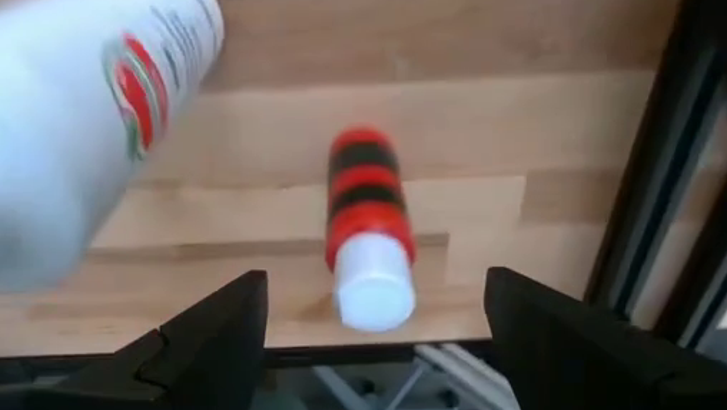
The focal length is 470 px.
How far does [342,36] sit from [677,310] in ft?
0.884

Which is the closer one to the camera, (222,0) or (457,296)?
(222,0)

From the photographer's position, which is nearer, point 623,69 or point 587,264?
point 623,69

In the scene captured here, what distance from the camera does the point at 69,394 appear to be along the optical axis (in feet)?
0.126

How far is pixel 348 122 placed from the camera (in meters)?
0.227

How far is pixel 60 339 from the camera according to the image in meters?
0.316

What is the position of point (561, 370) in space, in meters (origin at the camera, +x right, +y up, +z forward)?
(0.033, -0.027, 0.078)

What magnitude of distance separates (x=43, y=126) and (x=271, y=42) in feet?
0.419

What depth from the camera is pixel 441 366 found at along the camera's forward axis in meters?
0.307

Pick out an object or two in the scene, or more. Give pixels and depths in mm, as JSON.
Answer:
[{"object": "red bottle", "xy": [365, 227], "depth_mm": 159}]

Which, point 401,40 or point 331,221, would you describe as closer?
point 331,221

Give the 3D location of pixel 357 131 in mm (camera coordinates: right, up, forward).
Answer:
(-3, 36, 227)

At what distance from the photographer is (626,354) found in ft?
0.218

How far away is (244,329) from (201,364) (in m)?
0.019

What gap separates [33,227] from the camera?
0.297 ft

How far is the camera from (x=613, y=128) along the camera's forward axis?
0.768 feet

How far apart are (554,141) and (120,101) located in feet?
0.658

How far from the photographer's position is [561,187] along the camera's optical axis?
0.833 feet
